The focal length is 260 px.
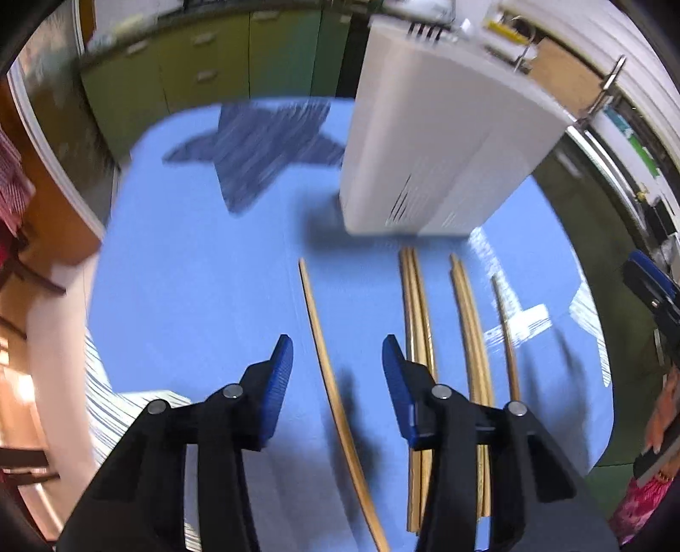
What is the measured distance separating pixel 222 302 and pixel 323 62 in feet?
5.078

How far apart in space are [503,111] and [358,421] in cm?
20.8

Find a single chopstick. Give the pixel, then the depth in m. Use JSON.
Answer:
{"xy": [327, 374], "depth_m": 0.163}

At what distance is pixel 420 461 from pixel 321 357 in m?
0.105

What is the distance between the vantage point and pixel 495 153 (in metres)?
0.131

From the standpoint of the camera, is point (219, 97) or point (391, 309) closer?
point (391, 309)

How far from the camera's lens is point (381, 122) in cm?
11.8

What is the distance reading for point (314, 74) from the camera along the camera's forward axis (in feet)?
4.056

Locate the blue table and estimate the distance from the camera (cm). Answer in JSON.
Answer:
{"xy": [191, 276], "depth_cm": 17.8}

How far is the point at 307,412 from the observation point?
152 millimetres

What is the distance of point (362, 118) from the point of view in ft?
0.445

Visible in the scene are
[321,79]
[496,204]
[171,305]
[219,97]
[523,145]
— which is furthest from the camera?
[321,79]

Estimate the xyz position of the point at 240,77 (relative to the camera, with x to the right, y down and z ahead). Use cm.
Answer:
(-52.7, -109.7, 103.7)

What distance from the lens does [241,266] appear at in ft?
0.618

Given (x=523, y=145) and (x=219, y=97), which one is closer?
(x=523, y=145)

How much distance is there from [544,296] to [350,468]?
0.859 feet

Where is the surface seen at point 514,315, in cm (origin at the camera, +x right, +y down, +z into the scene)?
(16.9, 3.5, 20.7)

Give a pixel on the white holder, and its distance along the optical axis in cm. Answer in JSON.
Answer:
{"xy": [429, 156], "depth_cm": 13.7}

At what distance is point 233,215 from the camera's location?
0.207m

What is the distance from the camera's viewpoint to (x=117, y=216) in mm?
189
